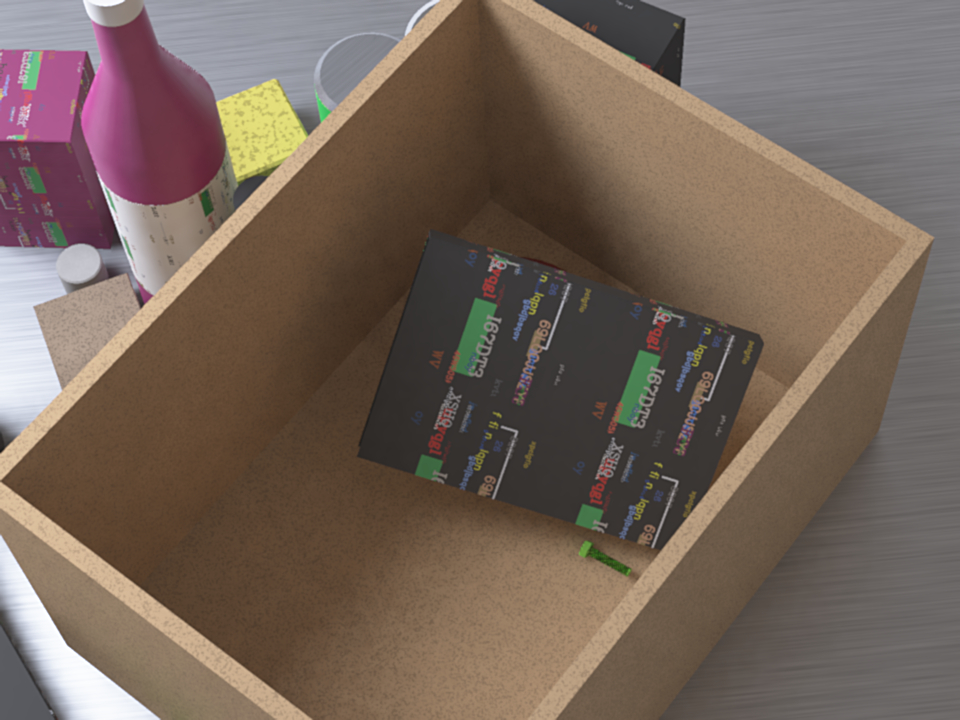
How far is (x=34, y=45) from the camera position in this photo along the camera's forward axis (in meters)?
1.42

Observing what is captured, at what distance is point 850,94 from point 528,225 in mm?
236

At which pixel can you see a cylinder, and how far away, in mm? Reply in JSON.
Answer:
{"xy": [80, 267], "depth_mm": 1306}

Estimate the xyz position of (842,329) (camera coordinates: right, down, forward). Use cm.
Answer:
(18.2, -1.5, 104.0)

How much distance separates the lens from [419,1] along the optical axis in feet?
4.68

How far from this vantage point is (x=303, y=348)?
123.0 centimetres

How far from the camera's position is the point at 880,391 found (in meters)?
1.19

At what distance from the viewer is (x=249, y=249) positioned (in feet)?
3.62

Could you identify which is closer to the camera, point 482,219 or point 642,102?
point 642,102

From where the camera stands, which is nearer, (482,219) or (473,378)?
(473,378)

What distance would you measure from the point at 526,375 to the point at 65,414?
0.885ft

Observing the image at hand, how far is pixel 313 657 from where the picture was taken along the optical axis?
1.20 metres

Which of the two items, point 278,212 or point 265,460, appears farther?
point 265,460

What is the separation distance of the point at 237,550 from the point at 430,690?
0.15m

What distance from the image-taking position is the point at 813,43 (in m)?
1.40

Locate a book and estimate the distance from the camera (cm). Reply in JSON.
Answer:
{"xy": [557, 392], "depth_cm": 117.4}

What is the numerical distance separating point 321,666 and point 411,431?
14.6 centimetres

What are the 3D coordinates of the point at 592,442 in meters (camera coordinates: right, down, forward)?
(0.064, 0.047, 1.183)

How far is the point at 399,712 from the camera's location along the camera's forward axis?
118.0 cm
